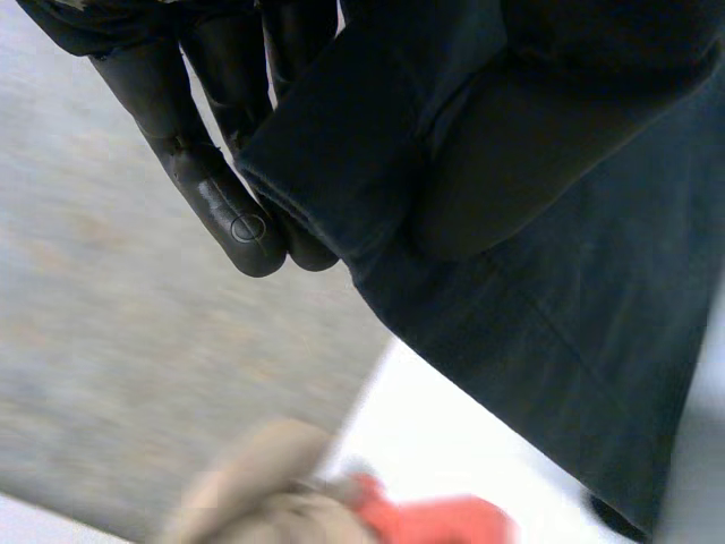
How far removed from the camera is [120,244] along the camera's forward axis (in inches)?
21.25

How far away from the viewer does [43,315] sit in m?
0.527

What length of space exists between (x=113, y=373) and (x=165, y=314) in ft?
0.315

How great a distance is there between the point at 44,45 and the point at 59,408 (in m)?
0.428

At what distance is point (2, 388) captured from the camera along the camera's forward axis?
20.57 inches

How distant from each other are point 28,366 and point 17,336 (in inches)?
1.53

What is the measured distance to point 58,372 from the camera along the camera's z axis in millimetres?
535

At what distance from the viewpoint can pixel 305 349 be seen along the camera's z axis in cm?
60.5

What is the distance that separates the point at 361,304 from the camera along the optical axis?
61.8 centimetres

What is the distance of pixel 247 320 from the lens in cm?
58.4

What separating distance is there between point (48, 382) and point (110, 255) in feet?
0.560

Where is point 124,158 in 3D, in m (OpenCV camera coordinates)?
(-0.289, -0.142, 0.533)

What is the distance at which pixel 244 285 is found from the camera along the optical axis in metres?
0.579

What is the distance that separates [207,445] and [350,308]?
26.1 cm

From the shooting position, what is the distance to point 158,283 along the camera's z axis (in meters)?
0.554

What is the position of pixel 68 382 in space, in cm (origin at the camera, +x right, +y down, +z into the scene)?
(-36.1, 13.0, 53.9)

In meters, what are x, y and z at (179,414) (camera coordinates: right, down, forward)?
(-0.238, 0.179, 0.573)

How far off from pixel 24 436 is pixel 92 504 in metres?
0.118
